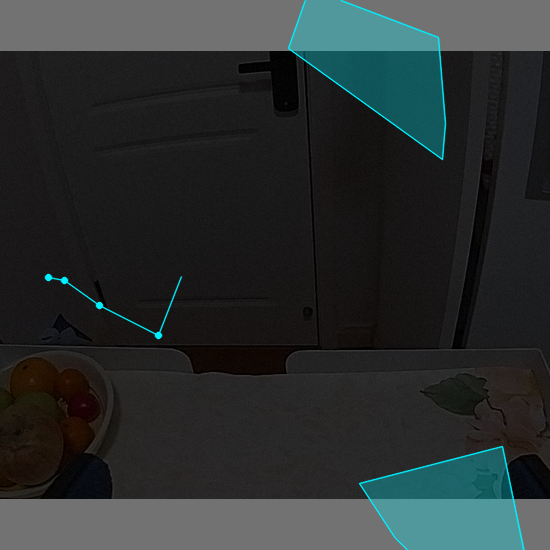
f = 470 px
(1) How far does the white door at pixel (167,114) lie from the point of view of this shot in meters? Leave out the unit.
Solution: 1.21
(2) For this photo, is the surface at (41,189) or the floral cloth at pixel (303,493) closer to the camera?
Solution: floral cloth at pixel (303,493)
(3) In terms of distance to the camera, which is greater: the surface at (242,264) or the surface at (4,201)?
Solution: surface at (242,264)
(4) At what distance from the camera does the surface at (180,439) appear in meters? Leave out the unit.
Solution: 0.42
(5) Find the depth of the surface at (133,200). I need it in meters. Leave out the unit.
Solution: 1.35
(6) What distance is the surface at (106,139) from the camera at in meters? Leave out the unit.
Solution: 1.25
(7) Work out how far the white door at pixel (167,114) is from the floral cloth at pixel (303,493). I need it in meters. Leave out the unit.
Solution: 1.10
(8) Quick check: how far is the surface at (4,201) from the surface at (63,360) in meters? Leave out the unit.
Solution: 0.86
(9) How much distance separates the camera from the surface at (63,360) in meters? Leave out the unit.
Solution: 0.49
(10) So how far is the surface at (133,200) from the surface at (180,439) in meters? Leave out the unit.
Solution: 1.07
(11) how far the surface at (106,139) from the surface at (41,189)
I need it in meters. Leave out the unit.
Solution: 0.27
